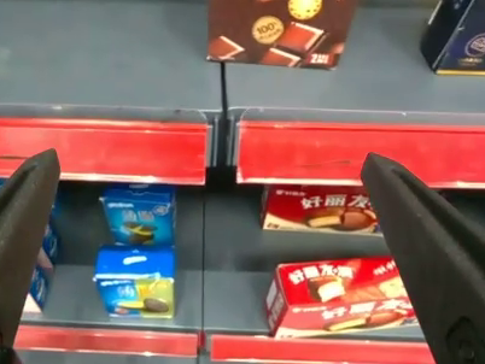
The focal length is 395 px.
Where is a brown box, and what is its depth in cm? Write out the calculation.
Pixel: (285, 8)
Edges: (207, 10), (352, 13)
Span in pixels = sqrt((352 - 207)^2 + (13 - 10)^2) = 145 px
Physical span ≈ 9.1 cm
Depth = focal length * physical span / span in pixels = 395 * 9.1 / 145 = 24.8 cm
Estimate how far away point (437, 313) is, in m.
0.087
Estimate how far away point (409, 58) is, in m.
0.286
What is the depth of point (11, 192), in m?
0.100
